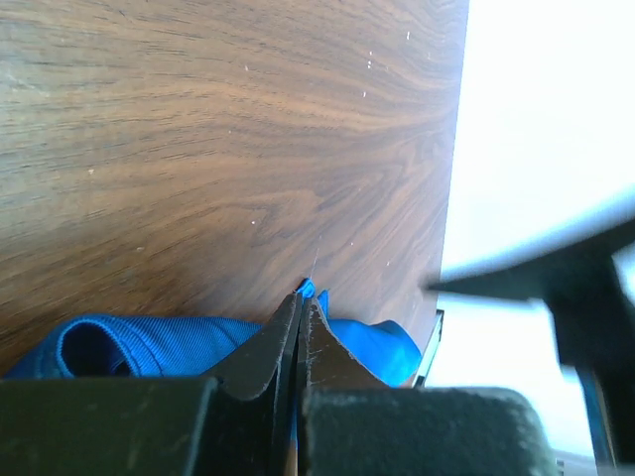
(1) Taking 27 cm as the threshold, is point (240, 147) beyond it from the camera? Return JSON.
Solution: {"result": false}
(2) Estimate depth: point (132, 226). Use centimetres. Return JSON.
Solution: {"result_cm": 10.7}
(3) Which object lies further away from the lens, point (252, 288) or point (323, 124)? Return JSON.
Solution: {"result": "point (323, 124)"}
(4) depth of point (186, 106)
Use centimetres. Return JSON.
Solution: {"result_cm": 11.7}
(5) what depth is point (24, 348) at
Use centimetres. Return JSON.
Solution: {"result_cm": 8.6}
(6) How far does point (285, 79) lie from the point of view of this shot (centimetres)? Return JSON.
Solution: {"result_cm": 16.3}
